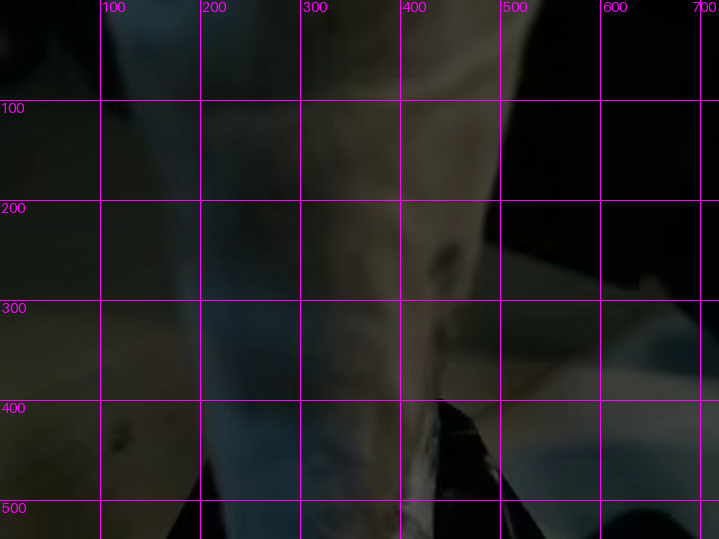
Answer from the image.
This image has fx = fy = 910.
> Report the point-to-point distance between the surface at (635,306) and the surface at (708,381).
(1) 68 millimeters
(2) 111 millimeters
(2)
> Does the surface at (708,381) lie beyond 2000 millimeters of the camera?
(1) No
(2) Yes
(1)
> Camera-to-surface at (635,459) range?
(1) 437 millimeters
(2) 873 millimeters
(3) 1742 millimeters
(2)
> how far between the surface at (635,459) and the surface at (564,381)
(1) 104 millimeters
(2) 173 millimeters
(1)
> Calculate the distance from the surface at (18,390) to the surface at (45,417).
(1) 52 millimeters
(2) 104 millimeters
(1)
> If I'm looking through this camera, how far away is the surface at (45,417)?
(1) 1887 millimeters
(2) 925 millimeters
(2)
